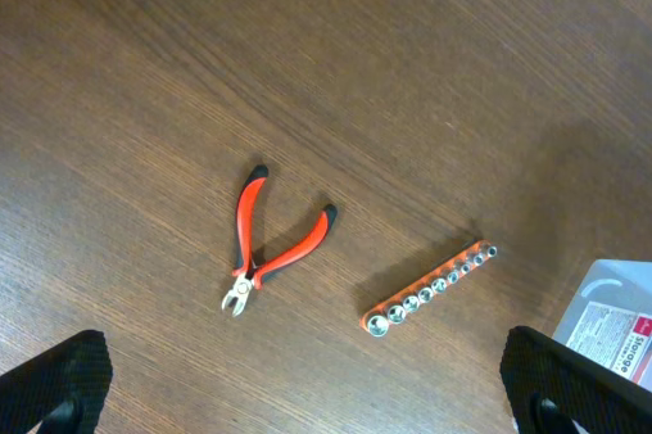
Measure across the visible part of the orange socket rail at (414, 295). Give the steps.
True size ≈ 12.3 cm
Endpoints: (365, 329), (492, 244)
Size in the image = √((492 - 365)² + (329 - 244)²) = 153 px
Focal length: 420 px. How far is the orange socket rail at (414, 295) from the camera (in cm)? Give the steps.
Distance = focal length × true size / size in the image = 420 × 12.3 / 153 = 33.8 cm
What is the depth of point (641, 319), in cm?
28.3
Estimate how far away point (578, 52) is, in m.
0.358
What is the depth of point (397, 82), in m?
0.331
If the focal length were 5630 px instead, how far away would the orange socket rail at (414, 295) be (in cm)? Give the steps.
Distance = focal length × true size / size in the image = 5630 × 12.3 / 153 = 452.6 cm
